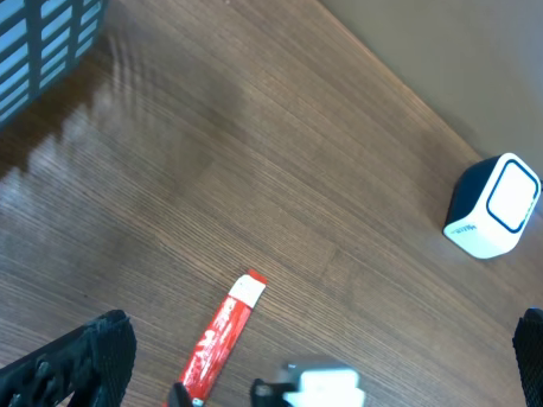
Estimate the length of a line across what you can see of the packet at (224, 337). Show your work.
Physical size ~ 2.8 cm
Endpoints: (206, 328), (235, 343)
Size in the image = sqrt((235 - 206)**2 + (343 - 328)**2) = 33 px
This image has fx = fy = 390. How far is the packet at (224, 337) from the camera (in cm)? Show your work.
Depth = focal length * physical size / size in the image = 390 * 2.8 / 33 = 33.1 cm
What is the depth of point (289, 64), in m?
0.463
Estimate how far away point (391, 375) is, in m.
0.422
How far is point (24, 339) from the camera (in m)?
0.270
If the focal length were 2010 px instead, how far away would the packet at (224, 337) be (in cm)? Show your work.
Depth = focal length * physical size / size in the image = 2010 * 2.8 / 33 = 170.5 cm
